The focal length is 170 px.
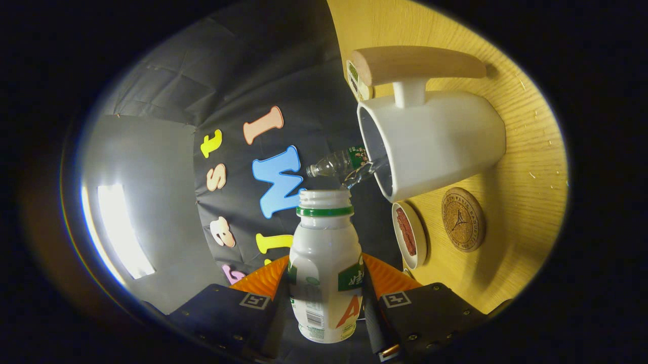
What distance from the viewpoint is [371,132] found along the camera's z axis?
0.431 feet

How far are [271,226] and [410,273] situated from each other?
715 mm

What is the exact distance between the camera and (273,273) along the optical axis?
0.330 ft

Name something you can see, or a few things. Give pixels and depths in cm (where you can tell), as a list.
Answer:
- bottle (324, 268): 9.3 cm
- bench (526, 202)
- white cup (430, 141): 6.4 cm

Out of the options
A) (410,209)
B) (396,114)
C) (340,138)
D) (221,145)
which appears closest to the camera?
(396,114)

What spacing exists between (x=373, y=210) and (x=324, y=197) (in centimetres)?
64.2

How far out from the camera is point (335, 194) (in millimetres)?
107

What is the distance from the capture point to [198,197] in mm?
1009

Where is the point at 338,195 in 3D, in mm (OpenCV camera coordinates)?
(6, 5, 107)

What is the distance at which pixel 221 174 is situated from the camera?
3.096ft

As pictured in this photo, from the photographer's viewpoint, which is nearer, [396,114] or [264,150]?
[396,114]

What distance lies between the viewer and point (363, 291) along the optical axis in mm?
99

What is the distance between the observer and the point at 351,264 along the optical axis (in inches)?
3.88

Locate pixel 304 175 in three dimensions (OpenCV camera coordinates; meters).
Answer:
(-0.122, -0.073, 0.813)

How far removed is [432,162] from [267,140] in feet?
3.097

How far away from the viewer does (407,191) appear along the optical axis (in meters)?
0.080

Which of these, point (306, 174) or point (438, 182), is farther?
point (306, 174)

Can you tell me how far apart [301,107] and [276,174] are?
1.496 ft
